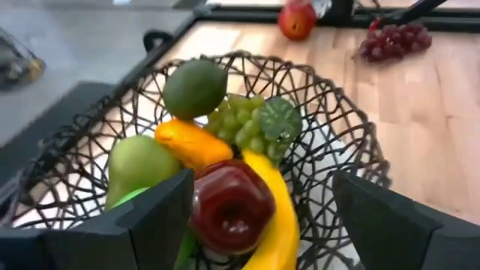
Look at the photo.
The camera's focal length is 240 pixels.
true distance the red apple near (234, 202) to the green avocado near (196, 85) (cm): 15.7
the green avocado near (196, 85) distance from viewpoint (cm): 28.3
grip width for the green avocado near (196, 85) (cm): 6.5
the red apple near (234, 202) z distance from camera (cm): 18.1
